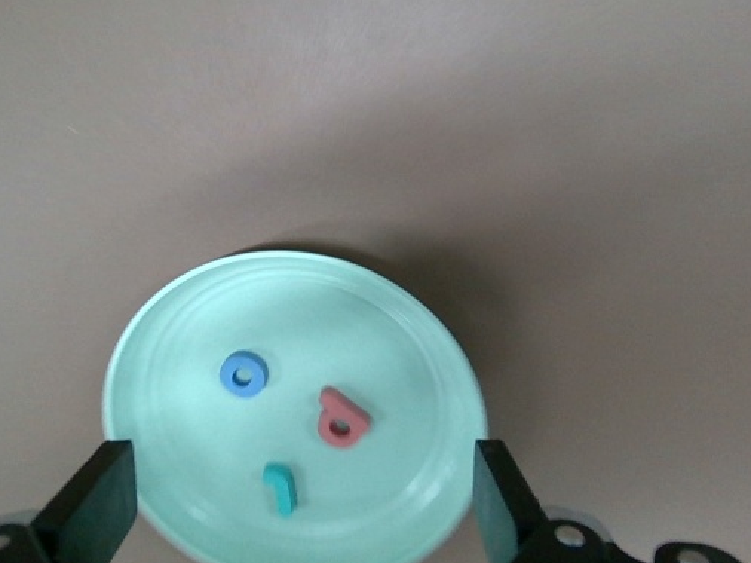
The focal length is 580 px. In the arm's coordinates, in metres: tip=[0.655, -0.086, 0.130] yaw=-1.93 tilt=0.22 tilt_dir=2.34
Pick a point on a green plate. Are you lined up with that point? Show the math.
Green plate: at (383, 326)
Going straight down, the gripper lands at: (345, 288)
Error right in the picture ~ 0.019 m
Error up in the picture ~ -0.021 m
Picture right, in the arm's axes = (cos(yaw), sin(yaw)) = (cos(-1.93), sin(-1.93)) = (-0.352, -0.936)
Picture up, in the arm's axes = (-sin(yaw), cos(yaw)) = (0.936, -0.352)
Move = error right * picture right + error up * picture up = 0.019 * (-0.352, -0.936) + (-0.021) * (0.936, -0.352) = (-0.026, -0.010) m
Goal = tip + move = (0.655, -0.086) + (-0.026, -0.010) = (0.629, -0.096) m
Length of the move = sqrt((-0.026)**2 + (-0.010)**2) = 0.028 m
Lined up (within 0.02 m)? 0.028 >= 0.02, so no
